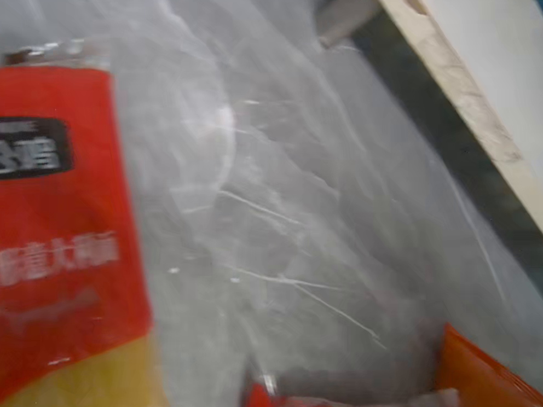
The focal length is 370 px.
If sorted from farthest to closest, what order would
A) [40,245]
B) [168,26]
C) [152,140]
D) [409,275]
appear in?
[409,275] > [168,26] > [152,140] > [40,245]

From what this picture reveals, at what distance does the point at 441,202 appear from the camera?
1.312ft

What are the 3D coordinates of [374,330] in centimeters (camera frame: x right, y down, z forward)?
(6.8, 8.6, 28.7)

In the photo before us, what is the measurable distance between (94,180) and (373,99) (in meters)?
0.274

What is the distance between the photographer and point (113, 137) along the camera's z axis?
147 millimetres

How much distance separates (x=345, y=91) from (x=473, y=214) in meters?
0.202

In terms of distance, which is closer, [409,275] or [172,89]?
[172,89]

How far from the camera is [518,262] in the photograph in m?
0.492

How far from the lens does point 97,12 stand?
0.179m

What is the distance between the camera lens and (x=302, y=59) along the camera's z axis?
0.295 metres

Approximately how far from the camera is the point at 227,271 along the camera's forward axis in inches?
8.03

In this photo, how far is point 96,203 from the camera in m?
0.133

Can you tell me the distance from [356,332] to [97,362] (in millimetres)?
192

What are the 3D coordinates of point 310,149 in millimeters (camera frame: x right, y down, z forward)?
(23, -35, 279)

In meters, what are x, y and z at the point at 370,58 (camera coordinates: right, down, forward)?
(0.078, -0.116, 0.364)

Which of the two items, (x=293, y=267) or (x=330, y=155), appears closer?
(x=293, y=267)

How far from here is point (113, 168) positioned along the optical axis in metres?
0.143

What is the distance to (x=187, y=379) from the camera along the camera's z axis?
17.2 cm

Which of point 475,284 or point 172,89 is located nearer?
point 172,89

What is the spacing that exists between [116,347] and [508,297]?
0.440 metres

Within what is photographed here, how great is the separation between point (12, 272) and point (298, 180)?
190 millimetres

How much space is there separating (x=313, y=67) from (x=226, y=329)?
198 mm

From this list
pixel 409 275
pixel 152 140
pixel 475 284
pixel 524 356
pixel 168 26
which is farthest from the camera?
pixel 524 356
